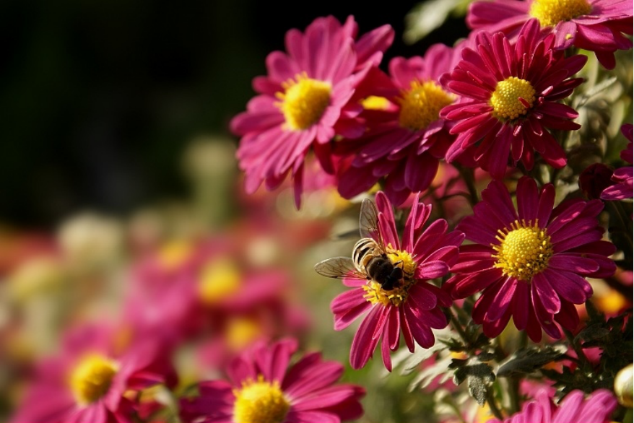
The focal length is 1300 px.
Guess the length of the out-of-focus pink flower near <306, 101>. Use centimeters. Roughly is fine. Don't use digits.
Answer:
Five centimetres
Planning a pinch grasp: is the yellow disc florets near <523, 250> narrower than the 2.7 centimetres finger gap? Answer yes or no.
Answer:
Yes
